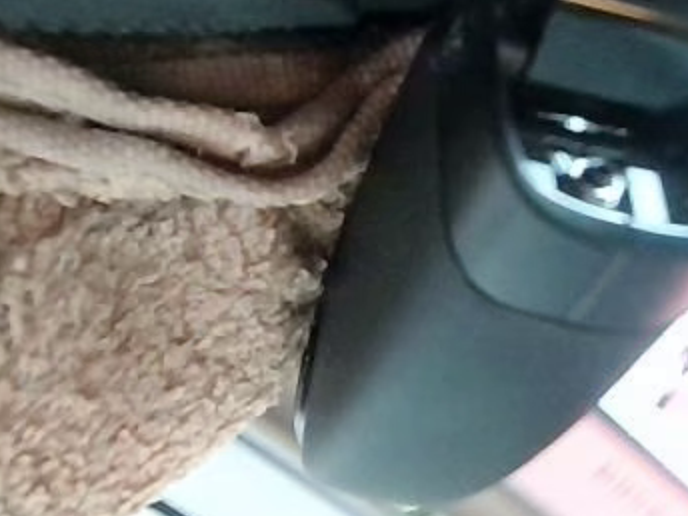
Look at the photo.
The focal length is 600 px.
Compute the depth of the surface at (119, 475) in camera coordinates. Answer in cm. 9.1 cm
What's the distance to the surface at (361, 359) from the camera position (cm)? 7.8 cm
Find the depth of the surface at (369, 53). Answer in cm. 7.4 cm
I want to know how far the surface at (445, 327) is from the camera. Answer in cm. 6.8 cm
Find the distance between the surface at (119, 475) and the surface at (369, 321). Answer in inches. 1.8 in
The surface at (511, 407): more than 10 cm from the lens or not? no
